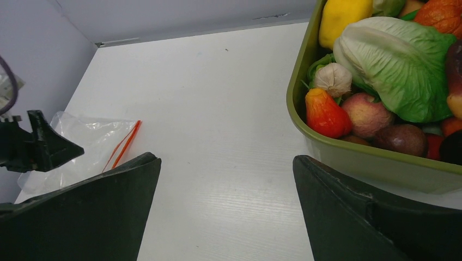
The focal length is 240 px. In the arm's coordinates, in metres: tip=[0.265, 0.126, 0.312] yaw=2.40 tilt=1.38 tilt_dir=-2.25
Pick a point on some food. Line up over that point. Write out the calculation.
Food: at (390, 50)
Spot straight below the gripper: (285, 219)
Gap right in the image ≈ 0.170 m
Gap up in the image ≈ 0.171 m
Image right, in the arm's axes = (cos(yaw), sin(yaw)) = (cos(2.40), sin(2.40)) = (-0.737, 0.675)
Image up, in the arm's axes = (-sin(yaw), cos(yaw)) = (-0.675, -0.737)
Move = gap right × image right + gap up × image up = 0.170 × (-0.737, 0.675) + 0.171 × (-0.675, -0.737) = (-0.241, -0.011) m
Goal = tip + move = (0.265, 0.126) + (-0.241, -0.011) = (0.024, 0.115) m
Length of the move = √((-0.241)² + (-0.011)²) = 0.241 m
Lined up before moving (within 0.02 m)? 0.241 ≥ 0.02, so no
